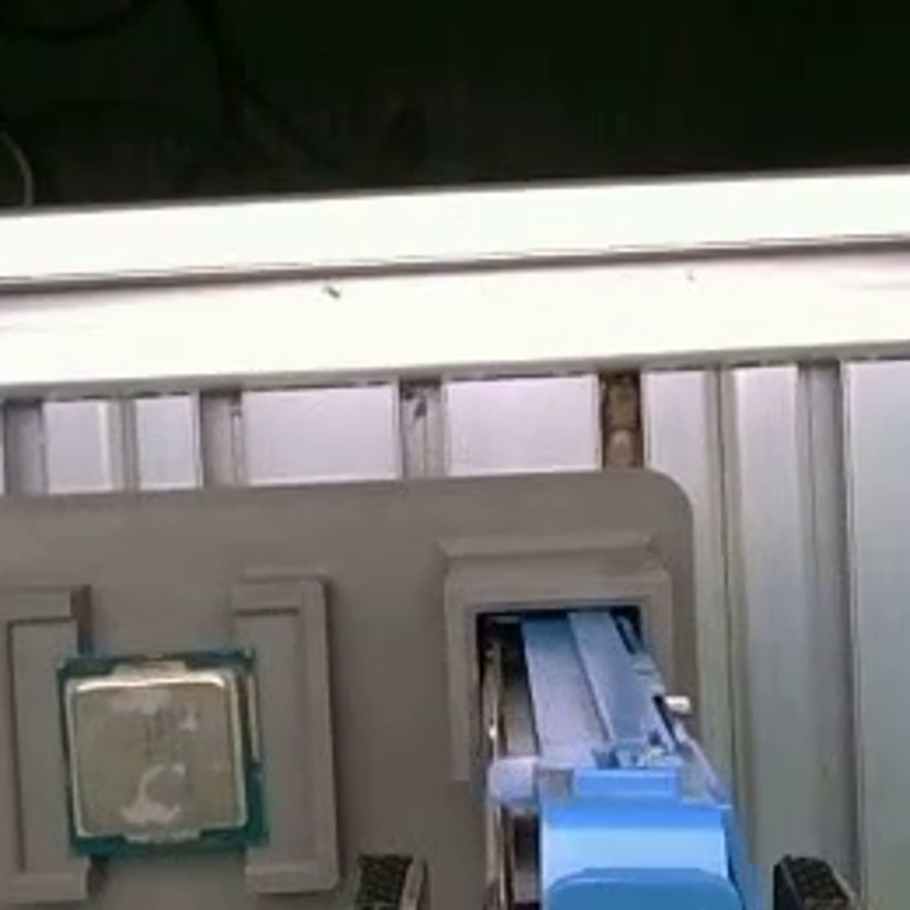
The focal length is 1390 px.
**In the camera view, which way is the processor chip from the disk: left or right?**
Left

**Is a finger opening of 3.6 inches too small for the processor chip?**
No

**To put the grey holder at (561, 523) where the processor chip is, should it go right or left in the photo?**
Left

